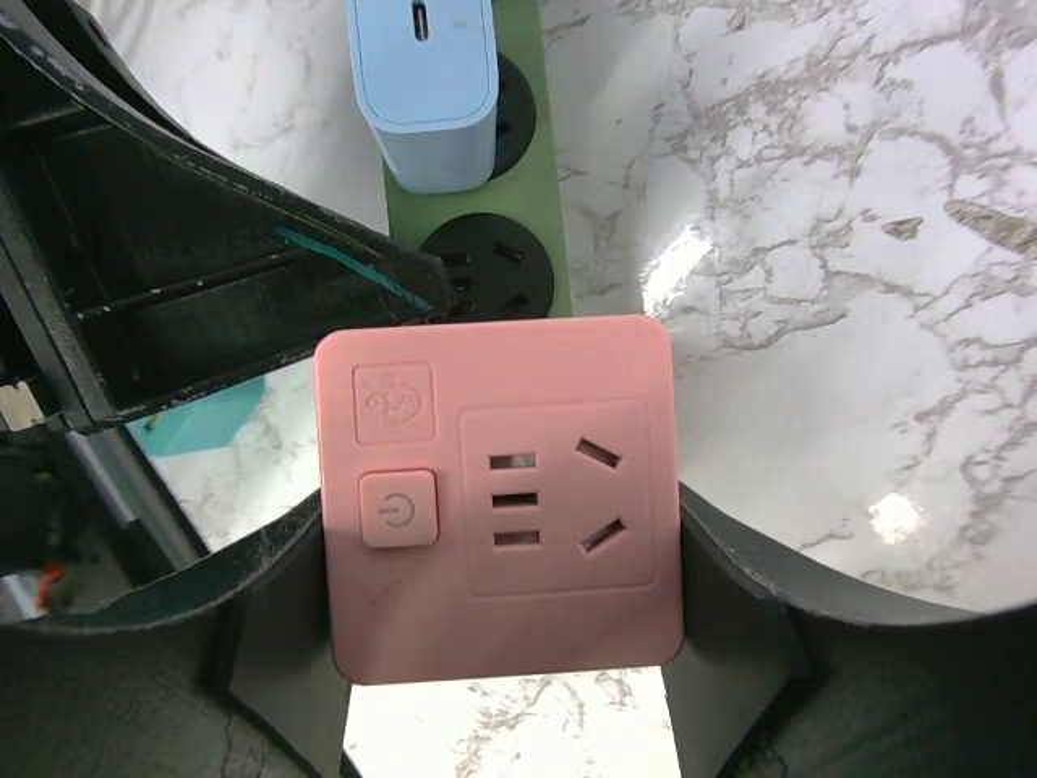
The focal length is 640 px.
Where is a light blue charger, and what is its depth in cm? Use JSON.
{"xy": [423, 55], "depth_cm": 13.3}
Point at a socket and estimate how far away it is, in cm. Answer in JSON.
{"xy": [498, 465], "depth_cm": 10.3}
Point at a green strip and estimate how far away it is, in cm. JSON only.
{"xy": [524, 195], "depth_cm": 17.2}
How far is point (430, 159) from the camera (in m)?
0.148
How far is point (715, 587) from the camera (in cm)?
8.9
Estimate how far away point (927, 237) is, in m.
0.162
